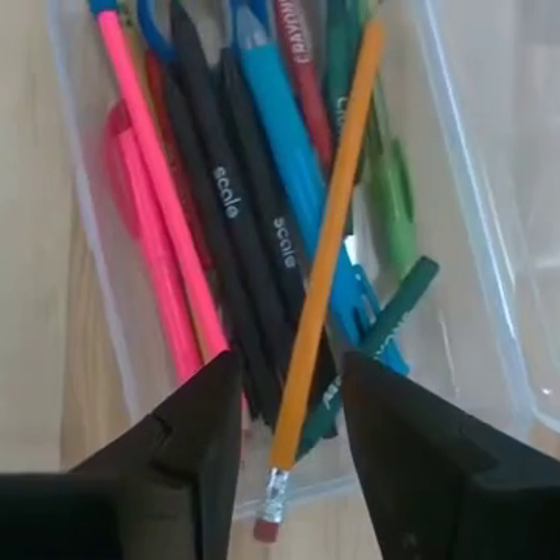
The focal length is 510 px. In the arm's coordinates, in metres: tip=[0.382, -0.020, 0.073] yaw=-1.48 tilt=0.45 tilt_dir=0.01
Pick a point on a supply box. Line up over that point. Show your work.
Supply box: pixel (103, 234)
Going straight down, the gripper lands at: (269, 354)
Gap right in the image ≈ -0.062 m
Gap up in the image ≈ 0.045 m
Image right, in the arm's axes = (cos(yaw), sin(yaw)) = (cos(-1.48), sin(-1.48)) = (0.091, -0.996)
Image up, in the arm's axes = (-sin(yaw), cos(yaw)) = (0.996, 0.091)
Move = gap right * image right + gap up * image up = -0.062 * (0.091, -0.996) + 0.045 * (0.996, 0.091) = (0.039, 0.066) m
Target = tip + move = (0.382, -0.020) + (0.039, 0.066) = (0.421, 0.046) m
Length of the move = sqrt(0.039^2 + 0.066^2) = 0.077 m
Lined up before moving (within 0.02 m)? 0.077 >= 0.02, so no
